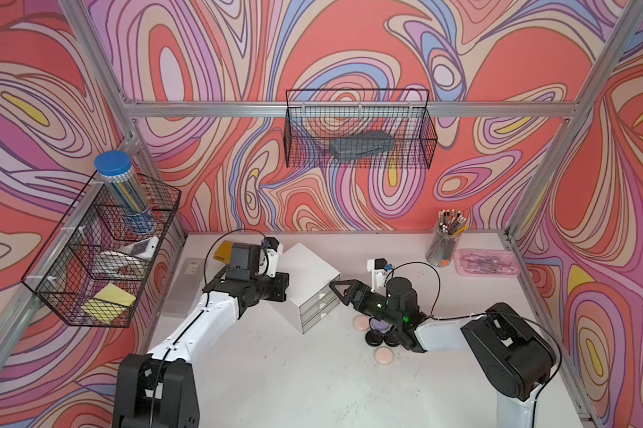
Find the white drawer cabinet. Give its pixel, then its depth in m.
(308, 297), 0.886 m
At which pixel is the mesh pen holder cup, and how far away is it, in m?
(443, 247), 1.087 m
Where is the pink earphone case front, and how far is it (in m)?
(381, 353), 0.928 m
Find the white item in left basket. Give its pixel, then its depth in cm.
(148, 247), 74.1 cm
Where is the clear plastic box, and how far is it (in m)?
(191, 273), 1.083 m
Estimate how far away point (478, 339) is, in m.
0.54
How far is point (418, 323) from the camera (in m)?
0.76
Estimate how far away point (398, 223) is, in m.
1.23
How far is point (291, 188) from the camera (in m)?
1.13
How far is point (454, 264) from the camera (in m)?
1.13
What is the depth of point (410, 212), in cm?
121.0
